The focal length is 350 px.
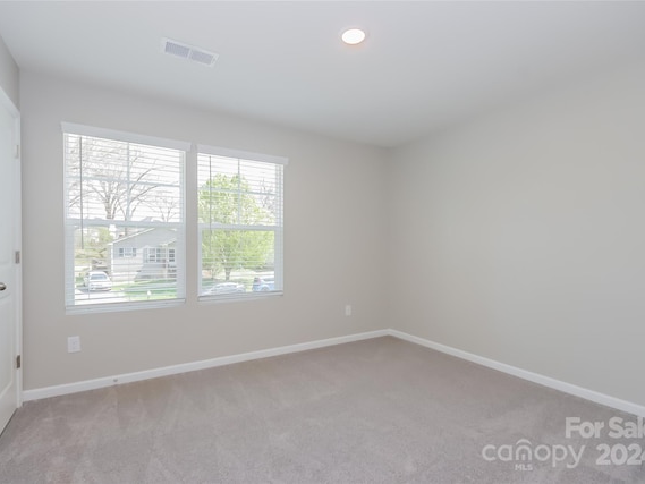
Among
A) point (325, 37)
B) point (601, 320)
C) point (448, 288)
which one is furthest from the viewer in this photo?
point (448, 288)

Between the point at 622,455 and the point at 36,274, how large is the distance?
13.4ft

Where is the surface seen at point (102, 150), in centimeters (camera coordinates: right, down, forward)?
(-184, -77, 291)

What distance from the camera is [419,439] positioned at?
2.18 metres

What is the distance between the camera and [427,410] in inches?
100

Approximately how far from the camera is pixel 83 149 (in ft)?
9.31

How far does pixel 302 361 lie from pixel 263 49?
9.24 ft

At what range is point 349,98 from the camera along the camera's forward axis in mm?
3108

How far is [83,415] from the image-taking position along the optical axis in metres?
2.41

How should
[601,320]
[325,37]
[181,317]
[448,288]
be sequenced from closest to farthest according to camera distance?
[325,37] → [601,320] → [181,317] → [448,288]

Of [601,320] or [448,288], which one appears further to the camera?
[448,288]

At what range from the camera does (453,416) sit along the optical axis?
2.46m

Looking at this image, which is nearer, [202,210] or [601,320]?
[601,320]

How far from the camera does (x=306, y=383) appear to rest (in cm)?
302

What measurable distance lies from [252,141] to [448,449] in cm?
312

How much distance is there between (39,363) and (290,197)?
2618mm

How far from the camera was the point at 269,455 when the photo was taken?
2.01 metres

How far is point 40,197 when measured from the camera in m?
2.67

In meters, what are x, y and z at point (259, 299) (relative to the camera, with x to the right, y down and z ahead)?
(-0.67, 0.61, 3.69)

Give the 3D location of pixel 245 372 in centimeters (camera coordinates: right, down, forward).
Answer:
(-72, 122, 326)

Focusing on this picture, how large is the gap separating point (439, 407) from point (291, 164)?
2734 millimetres

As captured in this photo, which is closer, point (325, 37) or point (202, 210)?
point (325, 37)

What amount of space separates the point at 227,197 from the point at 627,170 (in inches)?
130
